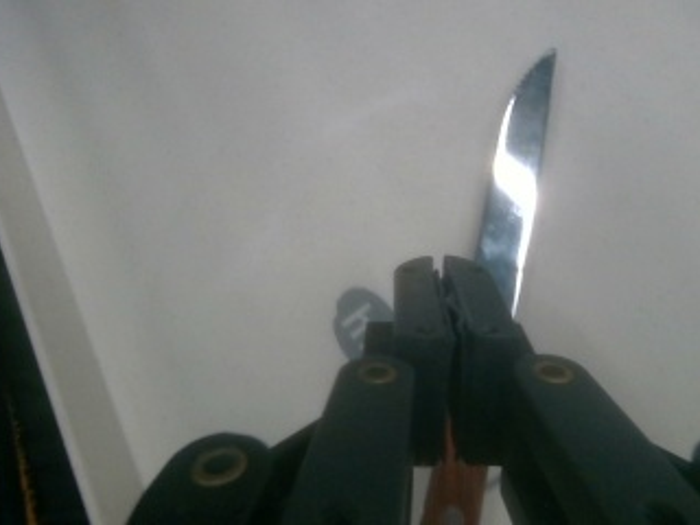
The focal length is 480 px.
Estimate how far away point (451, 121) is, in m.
0.163
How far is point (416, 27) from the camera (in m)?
0.174
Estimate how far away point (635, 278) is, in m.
0.145
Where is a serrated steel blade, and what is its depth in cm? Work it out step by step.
Location: (512, 173)
Edge pixels: (494, 176), (537, 184)
Span in pixels = √((537 - 494)² + (184 - 176)²) = 44 px
Actual span ≈ 1.4 cm
Distance from the camera = focal length · actual span / span in pixels = 480 · 1.4 / 44 = 15.3 cm
